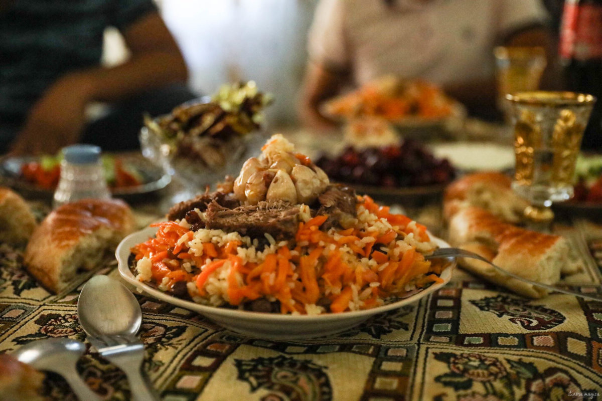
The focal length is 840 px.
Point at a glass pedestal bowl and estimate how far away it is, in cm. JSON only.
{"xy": [199, 159], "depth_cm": 89.5}
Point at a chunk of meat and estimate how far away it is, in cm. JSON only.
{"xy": [255, 219], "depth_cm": 63.7}
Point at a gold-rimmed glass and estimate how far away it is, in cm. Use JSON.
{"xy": [547, 146], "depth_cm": 80.1}
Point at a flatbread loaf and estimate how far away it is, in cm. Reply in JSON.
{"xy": [511, 251], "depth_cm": 73.4}
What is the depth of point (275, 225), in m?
0.624
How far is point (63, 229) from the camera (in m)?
0.759
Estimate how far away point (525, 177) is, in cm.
82.9
